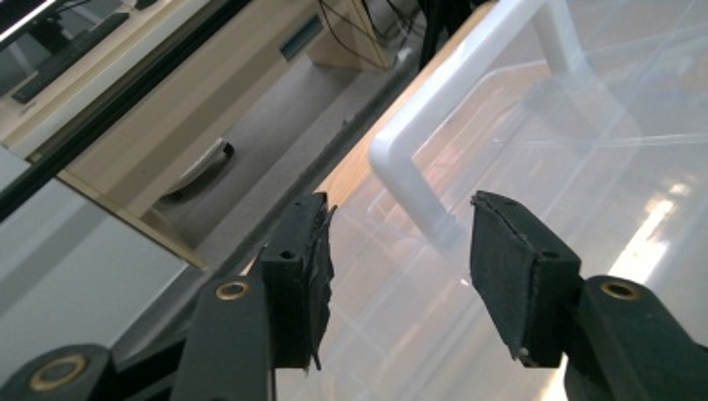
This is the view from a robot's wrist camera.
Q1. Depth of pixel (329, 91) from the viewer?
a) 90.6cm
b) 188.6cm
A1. b

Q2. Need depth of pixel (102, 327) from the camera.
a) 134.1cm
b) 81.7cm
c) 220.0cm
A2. a

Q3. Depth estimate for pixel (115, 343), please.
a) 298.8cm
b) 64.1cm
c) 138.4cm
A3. c

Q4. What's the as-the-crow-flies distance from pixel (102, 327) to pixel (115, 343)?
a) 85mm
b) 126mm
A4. a

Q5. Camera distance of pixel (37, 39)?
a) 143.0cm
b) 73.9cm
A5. a

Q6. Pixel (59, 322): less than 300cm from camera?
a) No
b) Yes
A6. b

